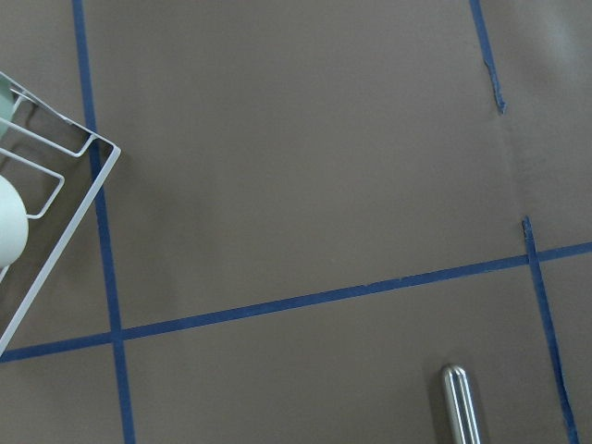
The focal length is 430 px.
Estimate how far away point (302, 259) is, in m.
0.409
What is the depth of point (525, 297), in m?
0.414
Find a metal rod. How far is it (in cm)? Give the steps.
Location: (457, 388)
Opposite edges: (447, 407), (472, 402)
Apparent size = √((472 - 447)² + (407 - 402)²) = 25 px
Physical size ≈ 2.4 cm
Distance = focal length × physical size / apparent size = 430 × 2.4 / 25 = 41.3 cm
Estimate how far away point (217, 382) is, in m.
0.393
